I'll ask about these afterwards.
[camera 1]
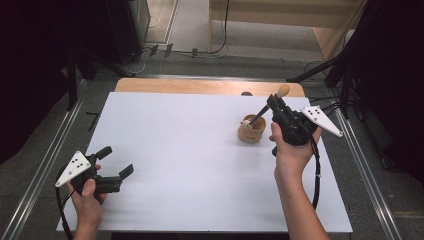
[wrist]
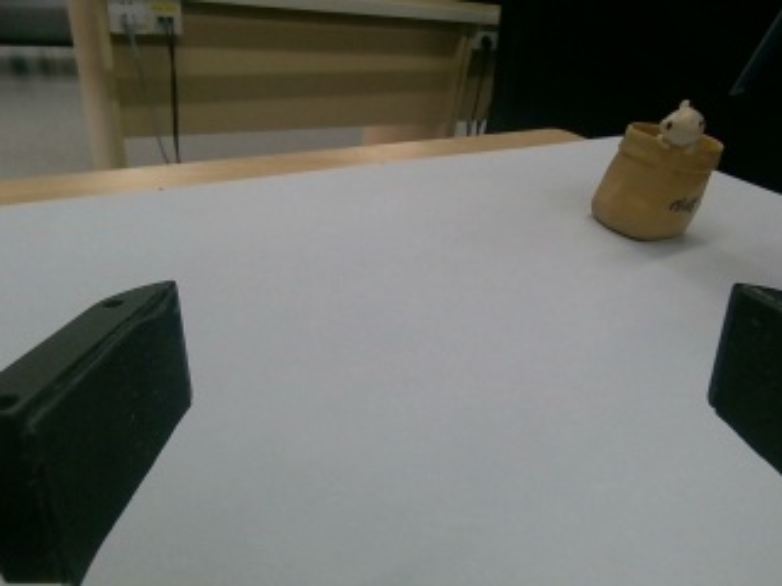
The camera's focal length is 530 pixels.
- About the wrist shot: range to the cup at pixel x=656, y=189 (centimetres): 40.2
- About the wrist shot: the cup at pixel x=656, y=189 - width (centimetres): 7.4
